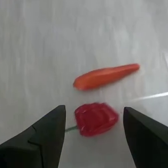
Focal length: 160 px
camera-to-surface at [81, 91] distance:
0.157 metres
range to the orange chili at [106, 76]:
0.143 metres
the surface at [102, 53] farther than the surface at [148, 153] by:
0.085 metres
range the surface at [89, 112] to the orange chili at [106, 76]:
0.035 metres
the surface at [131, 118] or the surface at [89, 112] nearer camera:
the surface at [131, 118]
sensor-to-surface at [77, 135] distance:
0.149 metres
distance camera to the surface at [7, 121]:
0.171 metres
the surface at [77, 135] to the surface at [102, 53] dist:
0.081 metres
